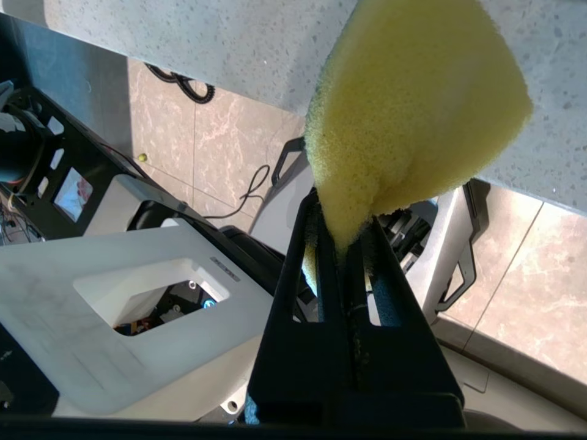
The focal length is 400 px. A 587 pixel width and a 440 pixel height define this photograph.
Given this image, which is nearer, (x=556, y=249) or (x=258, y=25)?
(x=258, y=25)

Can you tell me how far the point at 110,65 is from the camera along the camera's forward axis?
1.816 metres

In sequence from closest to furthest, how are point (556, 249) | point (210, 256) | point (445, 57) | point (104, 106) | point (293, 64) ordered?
point (445, 57) → point (293, 64) → point (210, 256) → point (556, 249) → point (104, 106)

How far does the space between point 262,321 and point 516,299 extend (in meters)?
1.068

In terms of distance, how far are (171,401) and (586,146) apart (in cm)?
29.9

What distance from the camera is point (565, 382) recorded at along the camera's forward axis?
1.172m

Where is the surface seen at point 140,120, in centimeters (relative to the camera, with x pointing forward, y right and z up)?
(183.5, -70.8, 45.9)

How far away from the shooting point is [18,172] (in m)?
0.502

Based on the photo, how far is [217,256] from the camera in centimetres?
44.7

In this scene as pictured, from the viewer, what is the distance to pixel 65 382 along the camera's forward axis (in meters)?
0.210

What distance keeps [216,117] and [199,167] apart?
10.02 inches

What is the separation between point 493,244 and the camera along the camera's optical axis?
115.2cm

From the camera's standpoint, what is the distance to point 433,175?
0.349ft

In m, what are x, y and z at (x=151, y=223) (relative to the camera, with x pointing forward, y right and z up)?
(0.482, -0.172, -0.005)

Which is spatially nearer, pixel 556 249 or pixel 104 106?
pixel 556 249

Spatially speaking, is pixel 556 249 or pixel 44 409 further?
pixel 556 249

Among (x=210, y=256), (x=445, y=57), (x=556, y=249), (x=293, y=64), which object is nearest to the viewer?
(x=445, y=57)

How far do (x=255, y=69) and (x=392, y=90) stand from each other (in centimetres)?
23.5

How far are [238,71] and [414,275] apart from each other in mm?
848

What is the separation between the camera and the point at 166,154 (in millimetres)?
1823

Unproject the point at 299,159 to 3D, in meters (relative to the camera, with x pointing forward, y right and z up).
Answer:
(1.110, 0.017, 0.167)

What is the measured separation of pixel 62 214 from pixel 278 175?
2.447 feet

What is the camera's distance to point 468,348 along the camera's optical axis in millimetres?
1302
